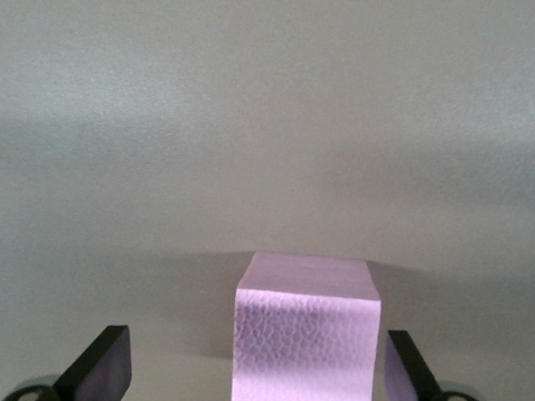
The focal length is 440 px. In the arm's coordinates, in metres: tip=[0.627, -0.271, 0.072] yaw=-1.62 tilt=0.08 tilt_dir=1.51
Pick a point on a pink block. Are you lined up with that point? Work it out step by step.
Pink block: at (307, 345)
Going straight down, the gripper lands at: (263, 335)
Error right in the image: about 0.018 m
Error up in the image: about -0.004 m
Image right, in the arm's axes = (cos(yaw), sin(yaw)) = (cos(-1.62), sin(-1.62)) = (-0.049, -0.999)
Image up, in the arm's axes = (-sin(yaw), cos(yaw)) = (0.999, -0.049)
Move = error right * image right + error up * image up = 0.018 * (-0.049, -0.999) + (-0.004) * (0.999, -0.049) = (-0.005, -0.018) m
Goal = tip + move = (0.627, -0.271) + (-0.005, -0.018) = (0.622, -0.289) m
Distance to move = sqrt((-0.005)^2 + (-0.018)^2) = 0.019 m
Lined up (within 0.02 m)? 0.019 < 0.02, so yes
